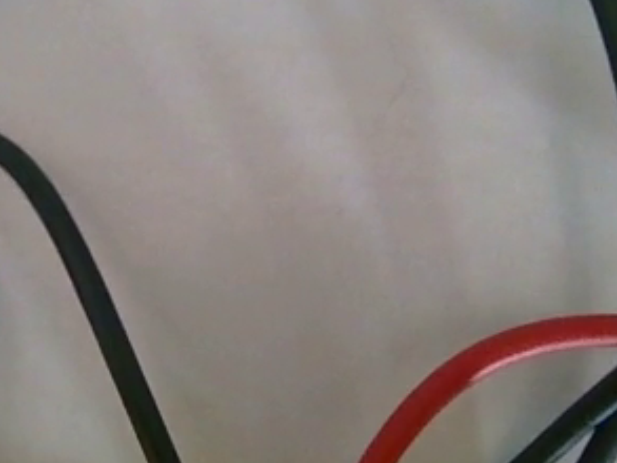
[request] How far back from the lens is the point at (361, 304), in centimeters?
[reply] 10.0 cm
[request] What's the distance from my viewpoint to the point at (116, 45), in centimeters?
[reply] 10.0 cm
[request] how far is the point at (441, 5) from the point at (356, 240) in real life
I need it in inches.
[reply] 1.2 in
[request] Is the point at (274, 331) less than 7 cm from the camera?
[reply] no
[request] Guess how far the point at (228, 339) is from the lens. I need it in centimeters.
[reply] 9.9 cm
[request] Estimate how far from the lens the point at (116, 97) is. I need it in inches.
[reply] 3.9 in
